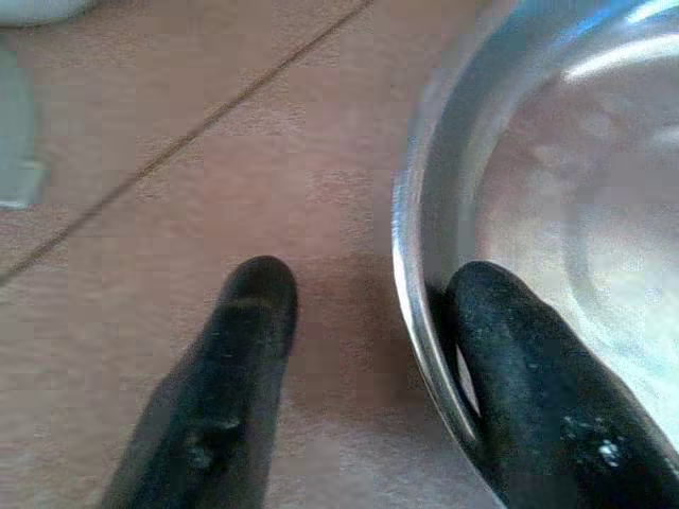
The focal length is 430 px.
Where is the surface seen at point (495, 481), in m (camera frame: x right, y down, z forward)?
(0.024, 0.037, 0.068)

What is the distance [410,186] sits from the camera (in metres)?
0.10

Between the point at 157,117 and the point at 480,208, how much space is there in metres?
0.10

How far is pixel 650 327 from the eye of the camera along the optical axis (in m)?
0.10

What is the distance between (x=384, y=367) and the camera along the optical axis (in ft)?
0.34

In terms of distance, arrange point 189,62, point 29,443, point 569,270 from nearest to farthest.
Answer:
point 29,443 → point 569,270 → point 189,62

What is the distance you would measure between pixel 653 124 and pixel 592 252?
45 millimetres

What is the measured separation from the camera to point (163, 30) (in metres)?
0.14

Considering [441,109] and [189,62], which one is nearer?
[441,109]

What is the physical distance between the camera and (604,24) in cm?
12.4

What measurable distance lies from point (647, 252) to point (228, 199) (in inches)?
4.46

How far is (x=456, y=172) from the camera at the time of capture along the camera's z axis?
11.6cm

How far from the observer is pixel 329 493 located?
0.303ft

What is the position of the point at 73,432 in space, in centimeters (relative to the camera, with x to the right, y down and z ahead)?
(-5.9, 3.9, 9.3)

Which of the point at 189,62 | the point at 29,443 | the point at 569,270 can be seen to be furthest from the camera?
the point at 189,62

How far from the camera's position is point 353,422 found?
98 millimetres

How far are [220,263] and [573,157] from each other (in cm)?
10.3

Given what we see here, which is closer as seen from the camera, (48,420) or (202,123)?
(48,420)

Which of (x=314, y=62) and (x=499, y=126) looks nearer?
(x=499, y=126)

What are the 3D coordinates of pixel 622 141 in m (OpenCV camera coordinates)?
(0.080, -0.032, 0.121)

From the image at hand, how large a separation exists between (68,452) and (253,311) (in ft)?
0.18

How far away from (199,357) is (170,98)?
0.10 m

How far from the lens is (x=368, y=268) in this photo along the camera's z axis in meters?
0.11
